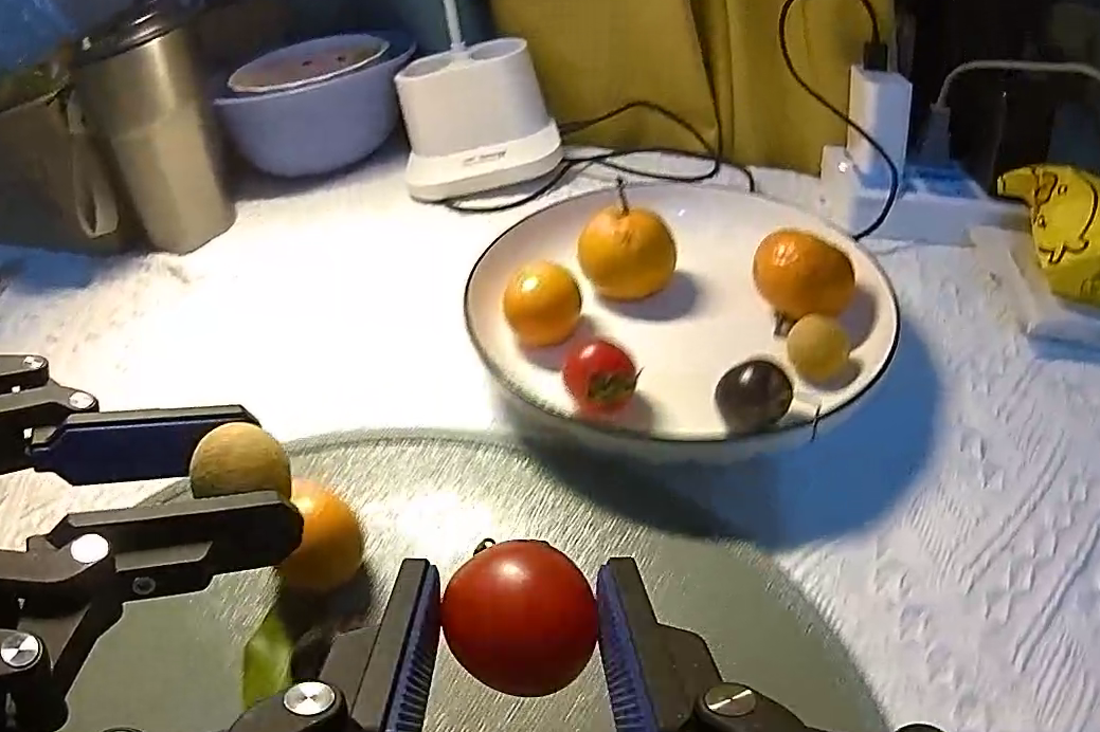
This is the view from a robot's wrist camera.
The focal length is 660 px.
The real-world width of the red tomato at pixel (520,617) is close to 1 inch.
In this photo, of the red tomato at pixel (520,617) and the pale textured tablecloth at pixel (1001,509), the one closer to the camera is the red tomato.
